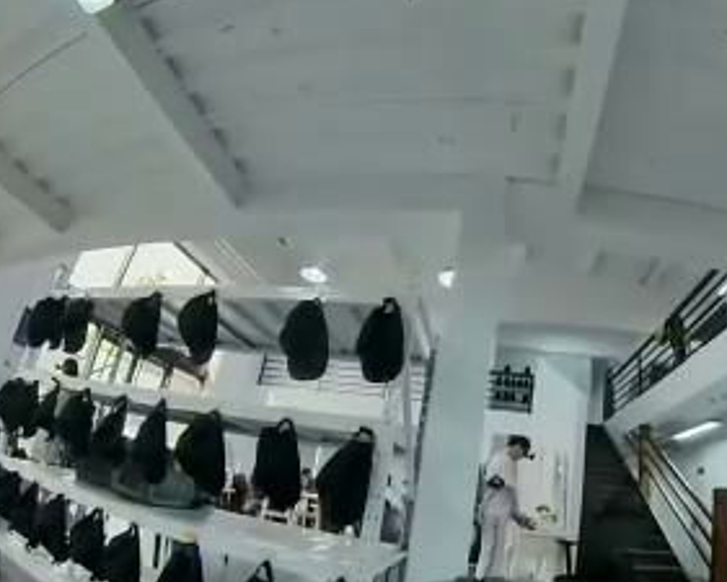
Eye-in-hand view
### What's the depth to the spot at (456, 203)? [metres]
2.01 m.

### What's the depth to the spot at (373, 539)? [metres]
0.92 m.

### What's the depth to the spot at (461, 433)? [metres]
1.44 m.

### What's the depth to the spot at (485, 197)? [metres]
1.99 m.

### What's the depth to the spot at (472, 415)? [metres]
1.47 m.

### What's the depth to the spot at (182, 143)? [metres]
2.04 m.

